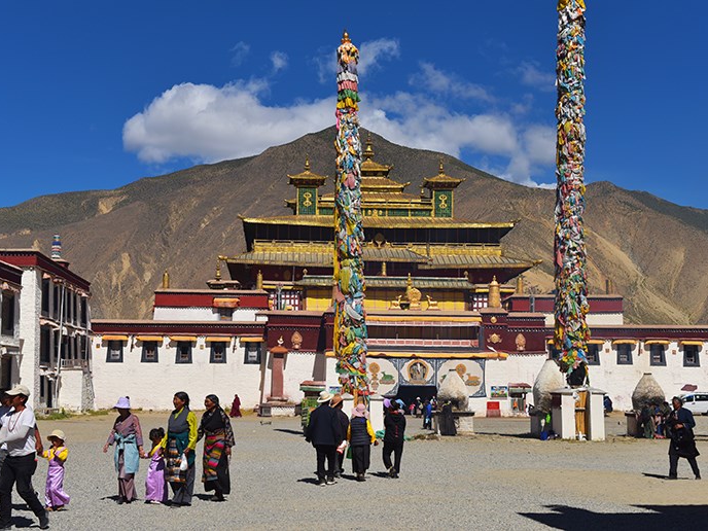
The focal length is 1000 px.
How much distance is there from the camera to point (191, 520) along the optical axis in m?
12.5

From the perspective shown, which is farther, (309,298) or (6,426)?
(309,298)

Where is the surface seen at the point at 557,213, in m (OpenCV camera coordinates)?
(6.29, -1.61, 31.04)

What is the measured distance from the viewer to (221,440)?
46.1 feet

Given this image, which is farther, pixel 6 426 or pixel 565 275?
pixel 565 275

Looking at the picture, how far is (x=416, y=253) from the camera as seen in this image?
203 ft

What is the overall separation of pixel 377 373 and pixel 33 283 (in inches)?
609

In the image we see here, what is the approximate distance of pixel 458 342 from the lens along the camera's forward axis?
4685cm

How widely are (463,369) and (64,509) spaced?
110ft

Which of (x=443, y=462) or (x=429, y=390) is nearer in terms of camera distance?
(x=443, y=462)

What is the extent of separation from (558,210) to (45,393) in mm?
22716

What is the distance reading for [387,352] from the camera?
150 feet

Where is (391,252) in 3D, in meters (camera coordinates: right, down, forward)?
(2.27, -0.78, 60.69)

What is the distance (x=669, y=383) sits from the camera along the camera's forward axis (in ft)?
167

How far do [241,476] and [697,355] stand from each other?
38.6 metres

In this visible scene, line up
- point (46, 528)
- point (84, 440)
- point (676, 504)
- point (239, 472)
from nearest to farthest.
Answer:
point (46, 528), point (676, 504), point (239, 472), point (84, 440)

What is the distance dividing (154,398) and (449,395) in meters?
21.2

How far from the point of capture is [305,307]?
2217 inches

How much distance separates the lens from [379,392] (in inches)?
1782

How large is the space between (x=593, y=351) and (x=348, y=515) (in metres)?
40.3

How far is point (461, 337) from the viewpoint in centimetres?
4707

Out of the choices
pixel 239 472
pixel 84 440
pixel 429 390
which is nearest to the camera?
pixel 239 472

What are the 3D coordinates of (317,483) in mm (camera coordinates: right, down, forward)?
(-607, 3618, 16671)
